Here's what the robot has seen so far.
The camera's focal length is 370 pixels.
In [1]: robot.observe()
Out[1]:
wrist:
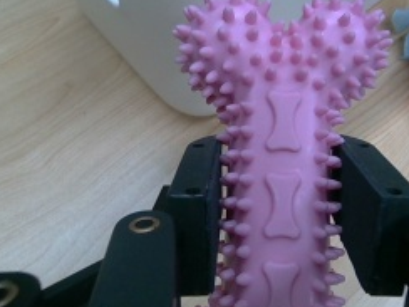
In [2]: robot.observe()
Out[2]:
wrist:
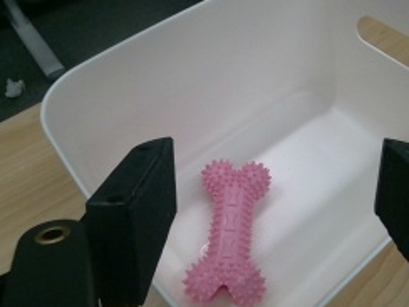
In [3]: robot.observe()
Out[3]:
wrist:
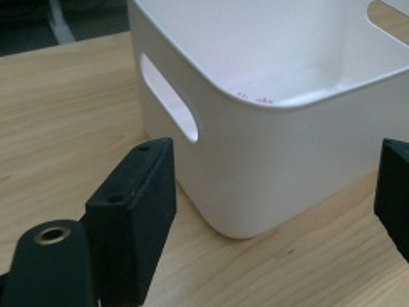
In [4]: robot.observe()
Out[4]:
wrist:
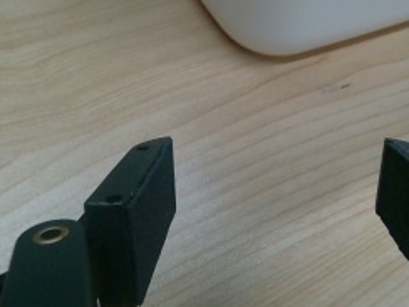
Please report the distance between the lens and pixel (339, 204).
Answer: Approximately 5.8 inches.
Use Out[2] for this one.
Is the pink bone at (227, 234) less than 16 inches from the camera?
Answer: Yes.
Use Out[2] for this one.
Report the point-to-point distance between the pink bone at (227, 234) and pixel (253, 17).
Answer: Approximately 6.7 inches.
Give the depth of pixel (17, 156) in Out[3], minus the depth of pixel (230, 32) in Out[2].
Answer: 2.1 inches.
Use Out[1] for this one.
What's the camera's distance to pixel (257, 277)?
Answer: Approximately 2.8 inches.
